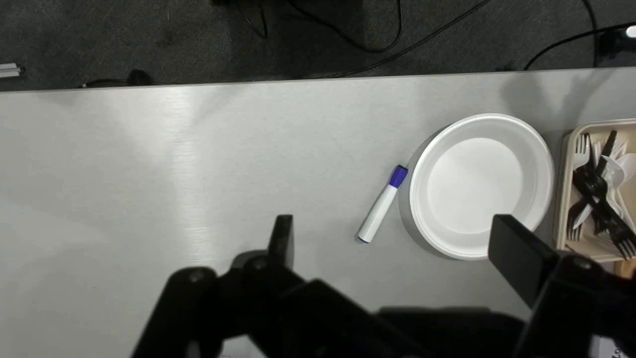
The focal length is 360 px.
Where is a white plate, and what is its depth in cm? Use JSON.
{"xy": [474, 186], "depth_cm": 57.0}
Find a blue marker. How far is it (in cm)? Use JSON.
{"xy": [380, 211], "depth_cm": 55.8}
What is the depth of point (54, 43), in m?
1.119
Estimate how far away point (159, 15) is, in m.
1.126
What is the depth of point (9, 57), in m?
1.118
